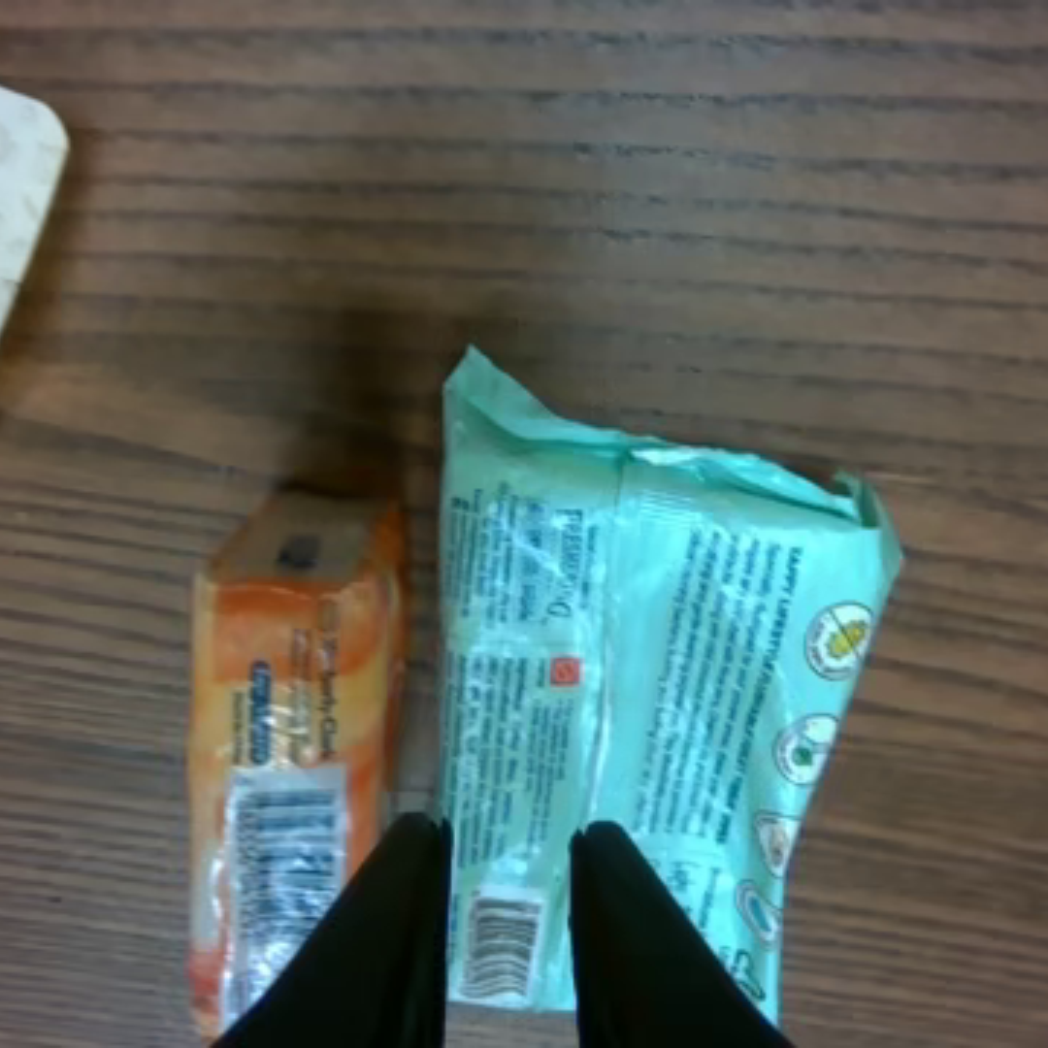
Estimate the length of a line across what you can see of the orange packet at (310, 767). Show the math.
True span ≈ 2.7 cm
Edge pixels: (190, 763), (388, 770)
Apparent span = √((388 - 190)² + (770 - 763)²) = 198 px
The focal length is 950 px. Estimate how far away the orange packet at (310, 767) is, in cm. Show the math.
Distance = focal length · true span / apparent span = 950 · 2.7 / 198 = 13.0 cm
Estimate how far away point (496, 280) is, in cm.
16.5
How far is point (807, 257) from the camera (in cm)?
16.6
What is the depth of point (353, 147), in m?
0.16
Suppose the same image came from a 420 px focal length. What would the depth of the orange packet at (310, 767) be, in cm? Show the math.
Distance = focal length · true span / apparent span = 420 · 2.7 / 198 = 5.7 cm
